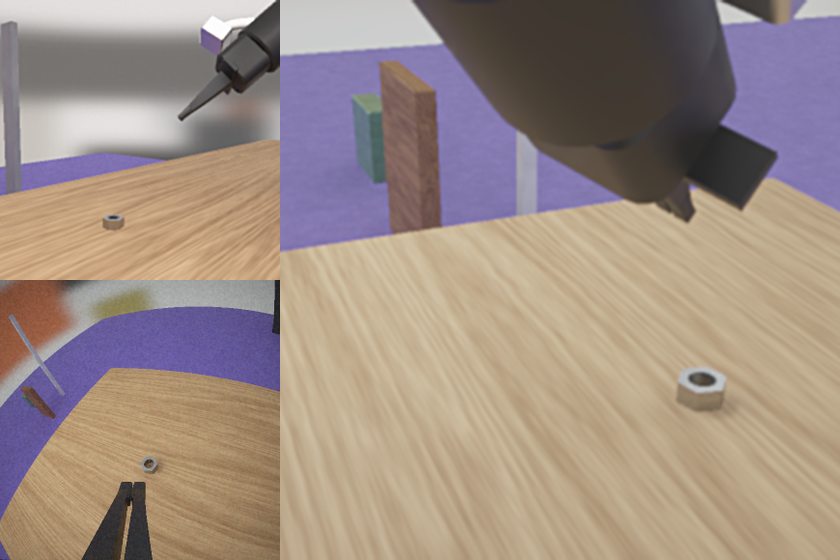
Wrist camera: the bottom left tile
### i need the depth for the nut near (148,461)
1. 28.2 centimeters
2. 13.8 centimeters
1

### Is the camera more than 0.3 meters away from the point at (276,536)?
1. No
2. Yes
1

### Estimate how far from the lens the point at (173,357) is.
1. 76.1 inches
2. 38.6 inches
1

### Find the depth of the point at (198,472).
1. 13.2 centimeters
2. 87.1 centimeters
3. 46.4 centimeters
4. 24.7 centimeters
4

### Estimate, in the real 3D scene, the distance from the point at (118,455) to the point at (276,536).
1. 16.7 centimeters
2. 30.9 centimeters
2

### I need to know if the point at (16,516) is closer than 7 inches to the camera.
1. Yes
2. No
2

